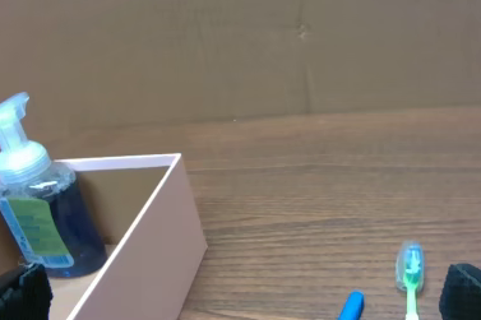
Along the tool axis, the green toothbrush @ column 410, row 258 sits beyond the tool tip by 175 millimetres.
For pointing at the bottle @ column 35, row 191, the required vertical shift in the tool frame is down.
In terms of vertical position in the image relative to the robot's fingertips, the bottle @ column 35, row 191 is further up.
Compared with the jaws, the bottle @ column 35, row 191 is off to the left.
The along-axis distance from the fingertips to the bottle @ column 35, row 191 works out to 227 millimetres.
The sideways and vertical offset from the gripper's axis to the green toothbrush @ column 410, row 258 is 128 millimetres right and 142 millimetres down.
